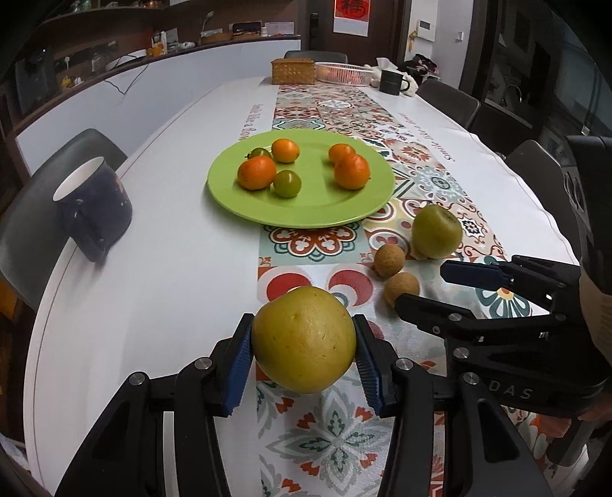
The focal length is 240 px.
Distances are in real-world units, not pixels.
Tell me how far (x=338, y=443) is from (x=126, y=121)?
1356 mm

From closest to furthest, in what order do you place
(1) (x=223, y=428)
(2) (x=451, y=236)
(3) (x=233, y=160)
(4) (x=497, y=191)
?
(1) (x=223, y=428) < (2) (x=451, y=236) < (3) (x=233, y=160) < (4) (x=497, y=191)

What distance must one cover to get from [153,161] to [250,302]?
0.333 m

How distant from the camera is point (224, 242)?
20.8 centimetres

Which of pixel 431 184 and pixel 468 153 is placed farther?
pixel 468 153

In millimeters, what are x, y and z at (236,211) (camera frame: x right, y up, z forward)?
(-60, 44, 203)

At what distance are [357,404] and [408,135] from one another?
474 millimetres

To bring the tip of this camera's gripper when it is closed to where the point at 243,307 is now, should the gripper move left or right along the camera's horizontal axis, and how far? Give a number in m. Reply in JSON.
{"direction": "left", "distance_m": 0.045}

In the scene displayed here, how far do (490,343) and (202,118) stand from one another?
614mm

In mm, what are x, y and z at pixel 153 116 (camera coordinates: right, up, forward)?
(-873, 833, 970)

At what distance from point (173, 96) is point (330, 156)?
5.243 feet

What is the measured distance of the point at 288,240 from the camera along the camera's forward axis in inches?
8.29

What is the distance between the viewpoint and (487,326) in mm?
82

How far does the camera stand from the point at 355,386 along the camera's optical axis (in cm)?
13.6

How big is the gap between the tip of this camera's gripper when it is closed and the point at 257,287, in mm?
63

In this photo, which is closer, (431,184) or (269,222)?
(269,222)

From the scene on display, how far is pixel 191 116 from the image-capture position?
0.472 metres

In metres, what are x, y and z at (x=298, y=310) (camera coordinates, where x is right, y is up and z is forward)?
(-0.002, -0.020, 0.092)

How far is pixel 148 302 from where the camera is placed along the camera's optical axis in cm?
16.7

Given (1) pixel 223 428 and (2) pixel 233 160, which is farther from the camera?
(2) pixel 233 160

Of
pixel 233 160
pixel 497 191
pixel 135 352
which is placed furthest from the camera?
pixel 497 191

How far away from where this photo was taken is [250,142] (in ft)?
0.979

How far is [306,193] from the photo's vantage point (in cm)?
24.7

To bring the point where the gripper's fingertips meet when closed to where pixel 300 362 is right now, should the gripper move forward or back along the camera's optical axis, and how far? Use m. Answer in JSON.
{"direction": "back", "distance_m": 0.048}

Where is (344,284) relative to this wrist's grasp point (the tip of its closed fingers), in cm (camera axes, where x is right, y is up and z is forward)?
(3.3, 1.5, 5.4)

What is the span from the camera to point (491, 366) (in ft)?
0.204

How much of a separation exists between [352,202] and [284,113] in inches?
13.62
